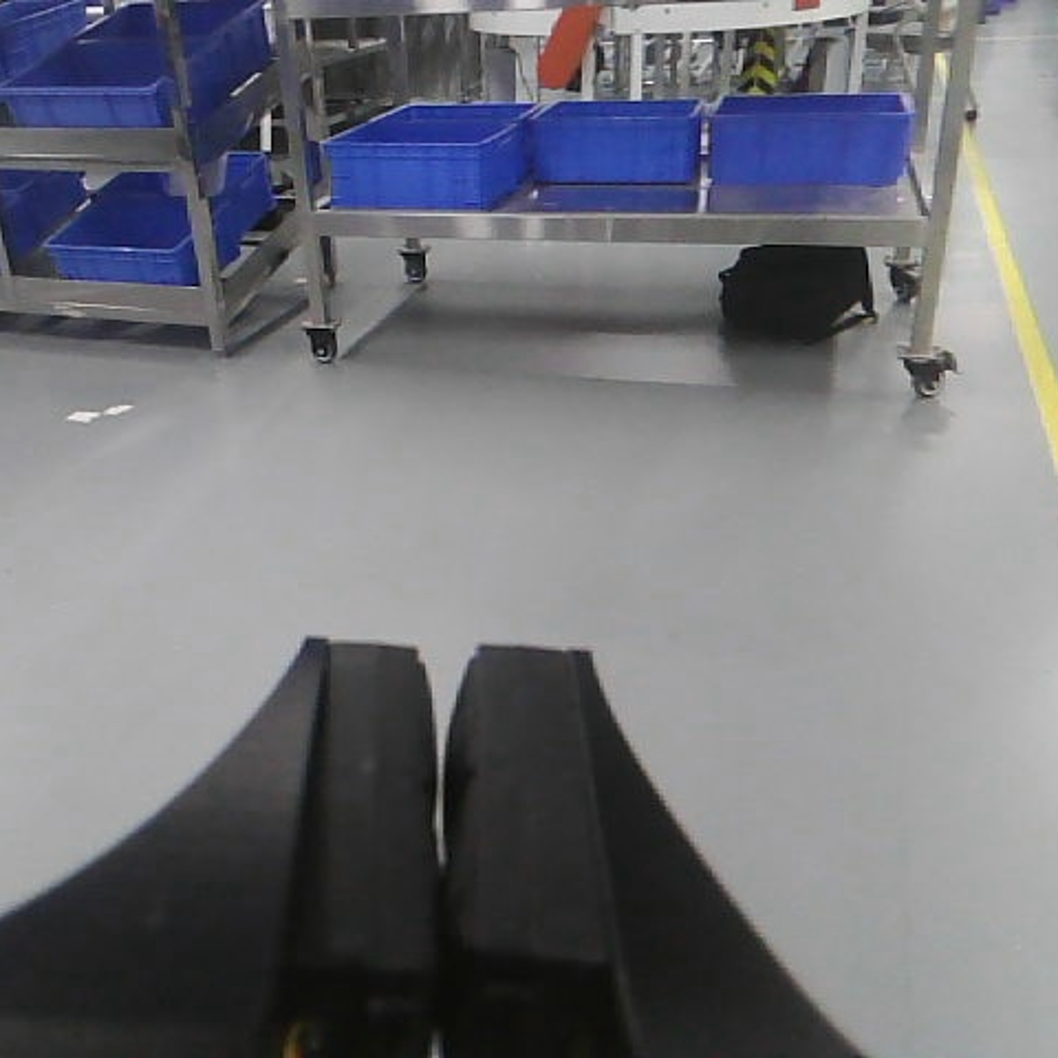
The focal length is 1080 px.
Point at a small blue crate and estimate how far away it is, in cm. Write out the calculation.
Pixel: (430, 155)
Edge pixels: (329, 156), (527, 156)
Apparent span = 527 − 329 = 198 px
True span ≈ 50.0 cm
Depth = focal length × true span ÷ apparent span = 1080 × 50.0 ÷ 198 = 272.7 cm
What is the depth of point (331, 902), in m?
0.081
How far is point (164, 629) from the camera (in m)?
1.729
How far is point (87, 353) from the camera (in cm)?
288.6
